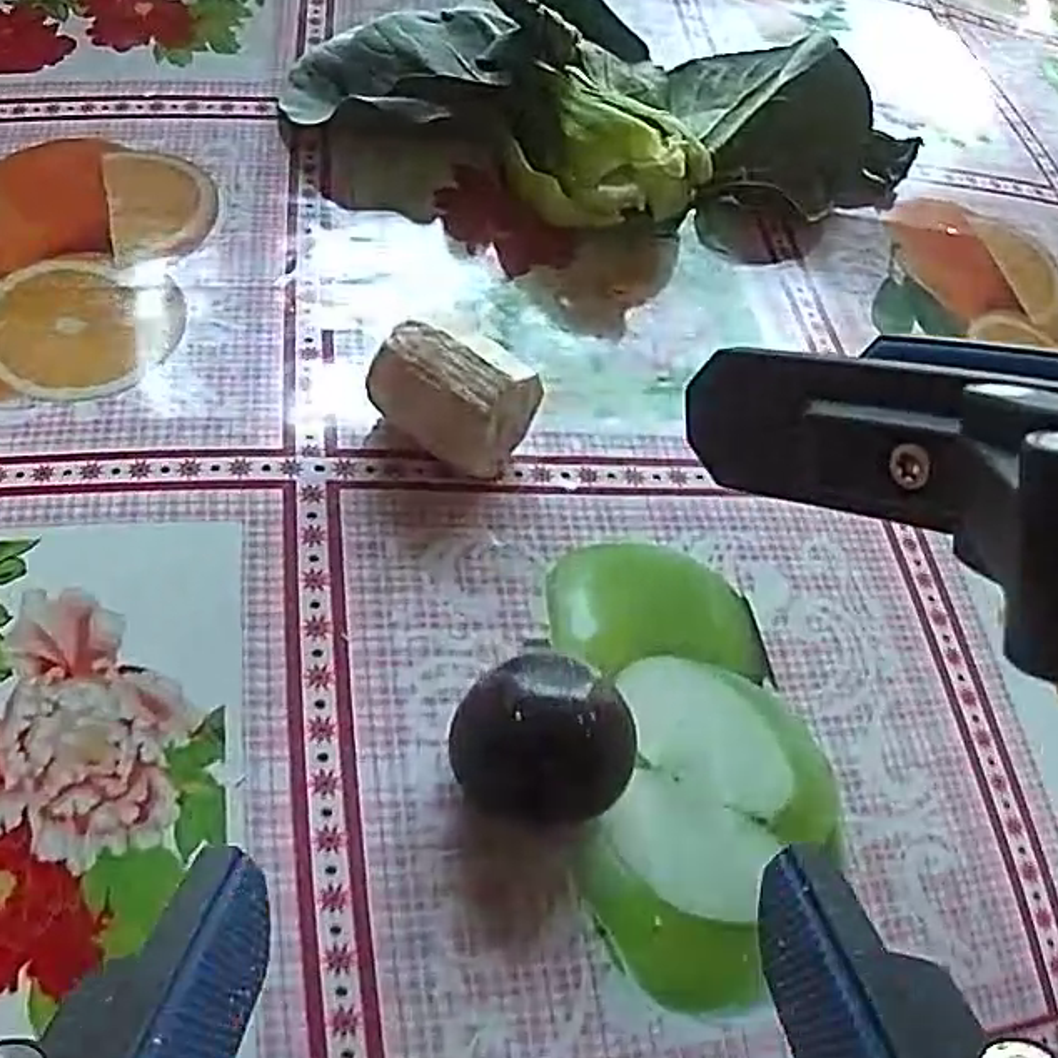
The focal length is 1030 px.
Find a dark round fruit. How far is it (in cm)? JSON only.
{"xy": [539, 730], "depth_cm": 14.6}
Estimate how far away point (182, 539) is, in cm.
17.5
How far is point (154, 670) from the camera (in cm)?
16.0
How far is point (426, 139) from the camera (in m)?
0.250
